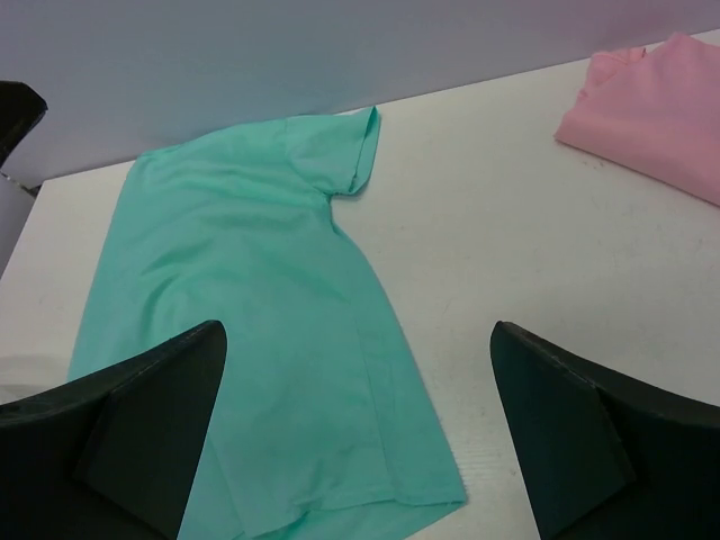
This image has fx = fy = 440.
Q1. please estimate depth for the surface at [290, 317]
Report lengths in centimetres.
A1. Around 48.8 centimetres.

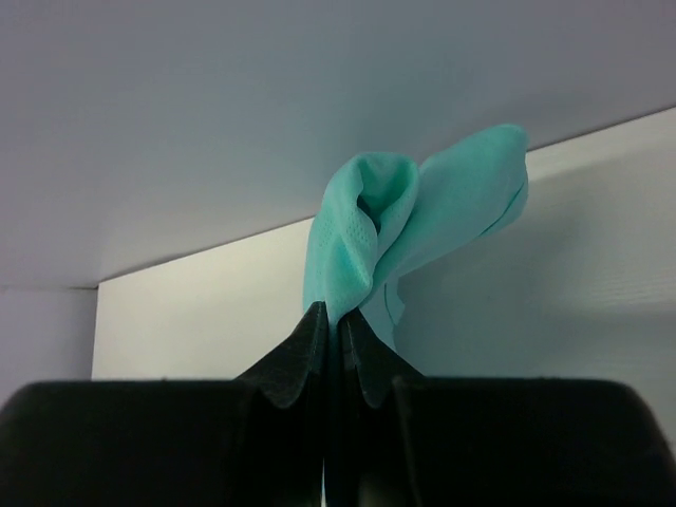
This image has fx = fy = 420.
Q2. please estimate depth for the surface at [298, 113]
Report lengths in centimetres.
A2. Around 21.0 centimetres.

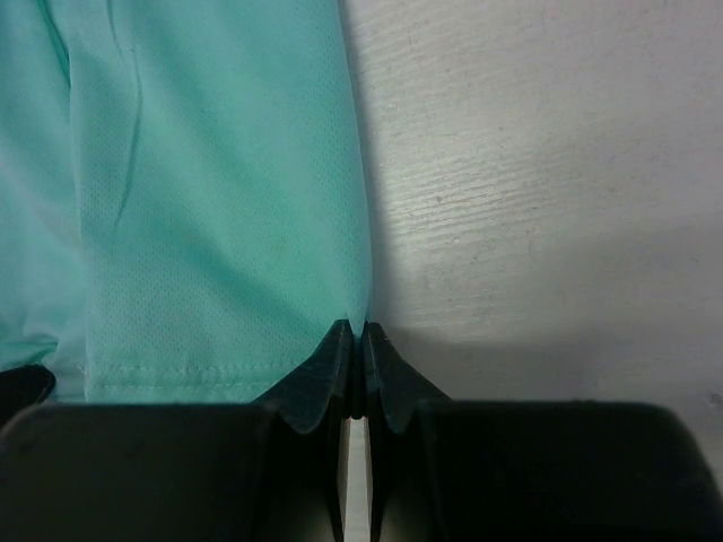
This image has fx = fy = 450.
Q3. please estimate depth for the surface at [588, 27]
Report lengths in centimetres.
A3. Around 12.3 centimetres.

